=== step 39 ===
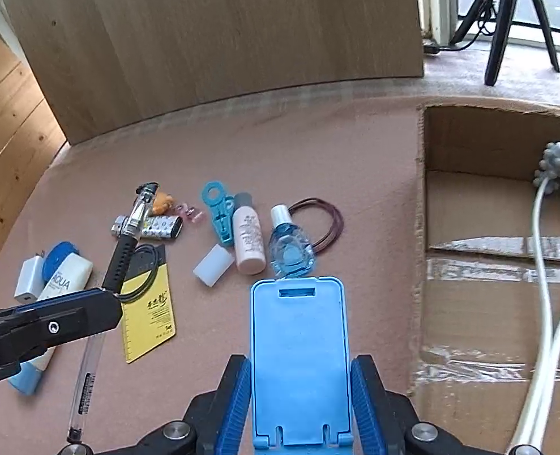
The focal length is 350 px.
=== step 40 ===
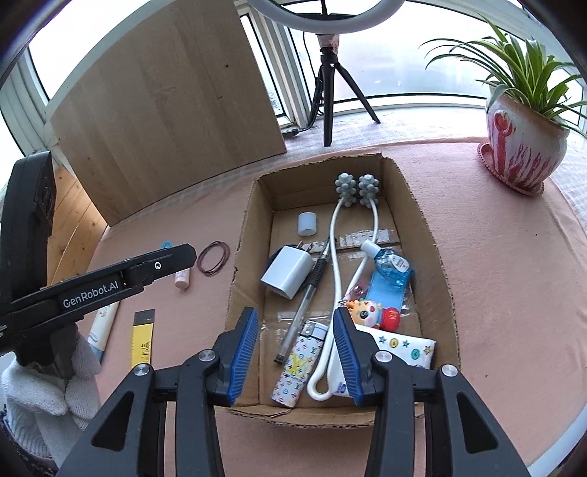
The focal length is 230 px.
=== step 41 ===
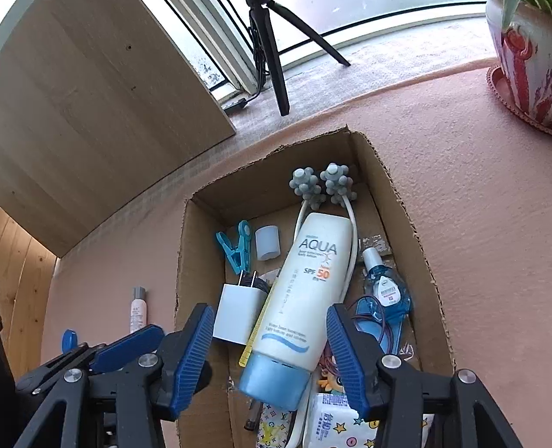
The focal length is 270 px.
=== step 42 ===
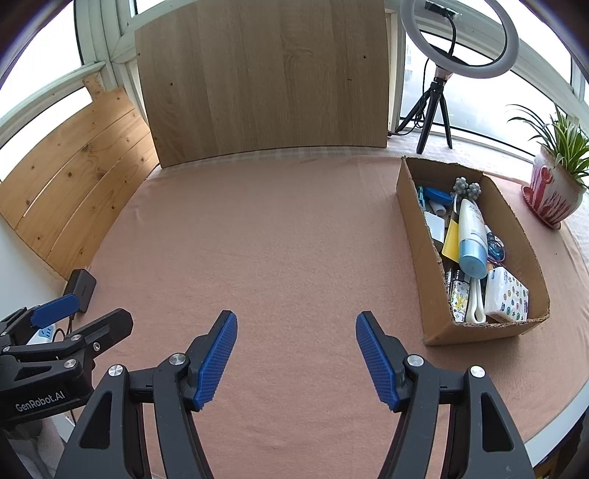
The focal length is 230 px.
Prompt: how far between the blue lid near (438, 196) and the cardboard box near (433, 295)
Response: 6.9 in

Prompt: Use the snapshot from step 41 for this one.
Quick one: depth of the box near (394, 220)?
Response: 6.9 in

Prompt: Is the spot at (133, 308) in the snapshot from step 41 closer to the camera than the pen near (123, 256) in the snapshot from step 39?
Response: no

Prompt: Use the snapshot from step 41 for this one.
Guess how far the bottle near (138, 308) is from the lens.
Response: 10.8 in

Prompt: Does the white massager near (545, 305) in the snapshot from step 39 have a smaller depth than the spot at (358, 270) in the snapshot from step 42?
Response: yes

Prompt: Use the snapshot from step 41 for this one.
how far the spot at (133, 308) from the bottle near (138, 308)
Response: 0.2 in

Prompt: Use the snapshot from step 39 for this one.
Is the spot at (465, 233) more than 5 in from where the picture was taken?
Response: yes

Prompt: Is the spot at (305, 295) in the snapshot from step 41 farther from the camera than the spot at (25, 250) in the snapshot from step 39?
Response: no

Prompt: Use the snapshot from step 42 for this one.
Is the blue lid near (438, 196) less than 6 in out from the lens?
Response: no

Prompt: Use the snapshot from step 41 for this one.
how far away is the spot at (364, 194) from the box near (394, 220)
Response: 2.4 in

